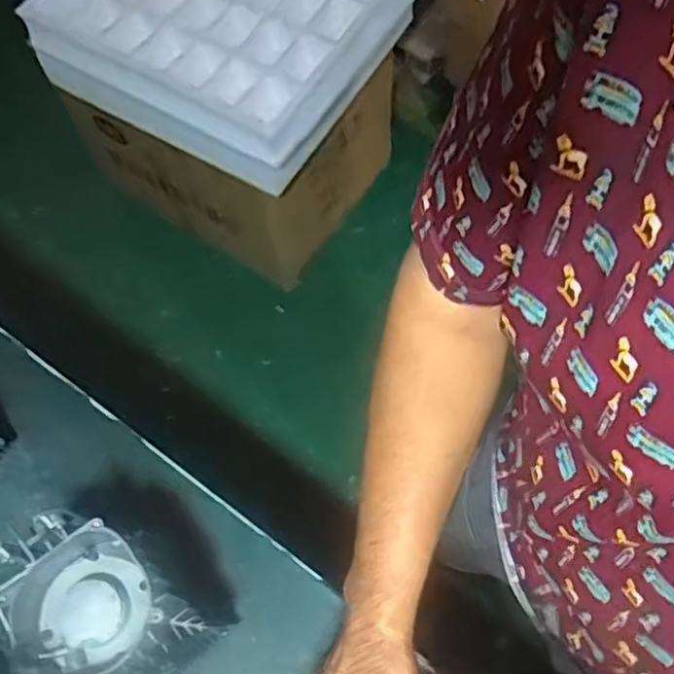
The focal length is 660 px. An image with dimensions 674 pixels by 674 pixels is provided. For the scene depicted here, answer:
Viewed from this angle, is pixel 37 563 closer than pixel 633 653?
No

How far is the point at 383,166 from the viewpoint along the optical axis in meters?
1.98

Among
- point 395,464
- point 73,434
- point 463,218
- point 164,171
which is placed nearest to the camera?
point 463,218

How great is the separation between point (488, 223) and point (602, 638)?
229 millimetres

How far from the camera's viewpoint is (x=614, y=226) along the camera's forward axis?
0.785 feet

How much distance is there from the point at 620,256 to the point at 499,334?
17.9 centimetres

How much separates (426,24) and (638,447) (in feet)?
6.12

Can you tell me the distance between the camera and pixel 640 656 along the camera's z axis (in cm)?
31.2

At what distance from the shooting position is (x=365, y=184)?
1.92 meters

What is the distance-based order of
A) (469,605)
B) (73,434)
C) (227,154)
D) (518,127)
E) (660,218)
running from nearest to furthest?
(660,218), (518,127), (73,434), (227,154), (469,605)

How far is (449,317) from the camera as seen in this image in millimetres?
399

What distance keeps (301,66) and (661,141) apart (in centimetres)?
108.6

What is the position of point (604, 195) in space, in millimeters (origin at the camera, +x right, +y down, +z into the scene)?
(95, -47, 242)

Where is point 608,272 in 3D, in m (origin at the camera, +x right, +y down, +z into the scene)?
(0.099, -0.021, 0.243)

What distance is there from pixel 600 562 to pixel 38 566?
1.421 ft

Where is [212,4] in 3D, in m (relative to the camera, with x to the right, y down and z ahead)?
(-0.213, -0.563, 1.314)

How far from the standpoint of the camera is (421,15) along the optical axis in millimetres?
1893

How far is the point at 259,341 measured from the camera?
165.1cm

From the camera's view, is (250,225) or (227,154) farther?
(250,225)

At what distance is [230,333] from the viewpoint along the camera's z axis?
5.522 ft

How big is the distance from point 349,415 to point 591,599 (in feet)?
4.08

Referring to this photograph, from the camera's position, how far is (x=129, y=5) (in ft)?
4.30

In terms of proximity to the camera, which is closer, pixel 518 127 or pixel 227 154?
pixel 518 127
